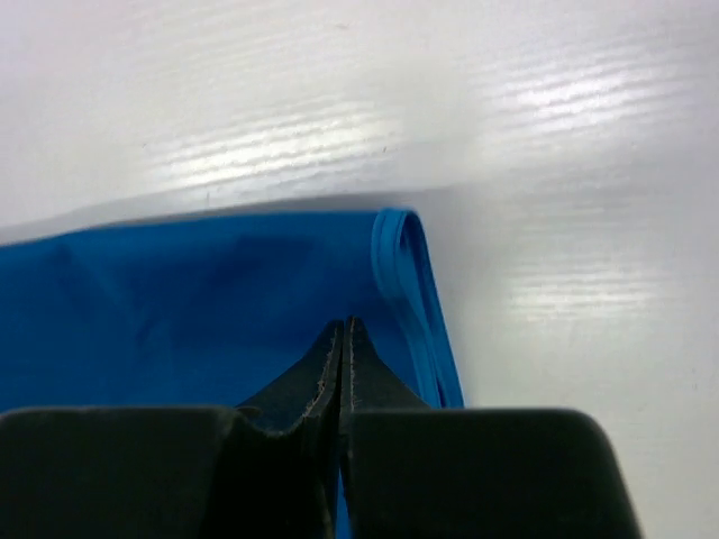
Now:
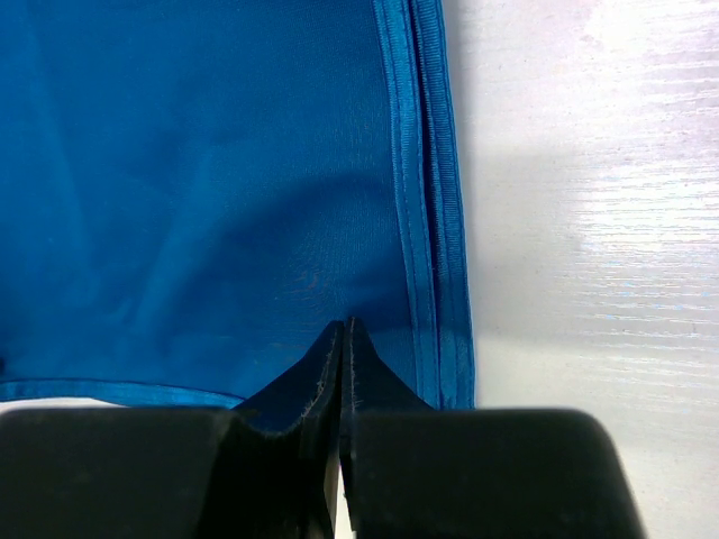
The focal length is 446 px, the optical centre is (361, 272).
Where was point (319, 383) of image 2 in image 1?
on the gripper
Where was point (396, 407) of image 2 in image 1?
on the gripper
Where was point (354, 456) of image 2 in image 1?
on the gripper
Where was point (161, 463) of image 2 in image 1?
on the gripper
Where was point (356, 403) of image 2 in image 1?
on the gripper
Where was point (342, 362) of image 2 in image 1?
on the gripper
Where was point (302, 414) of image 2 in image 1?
on the gripper
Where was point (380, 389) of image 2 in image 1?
on the gripper
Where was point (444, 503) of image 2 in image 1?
on the gripper
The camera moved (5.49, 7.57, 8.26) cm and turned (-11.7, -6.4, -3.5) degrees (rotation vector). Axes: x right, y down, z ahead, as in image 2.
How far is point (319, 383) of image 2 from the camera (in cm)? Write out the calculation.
Match in image 1: it moves with the camera, so can't triangulate
Depth ≈ 9.0 cm
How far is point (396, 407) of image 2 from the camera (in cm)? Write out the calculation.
Match in image 1: it moves with the camera, so can't triangulate
Depth ≈ 7.7 cm
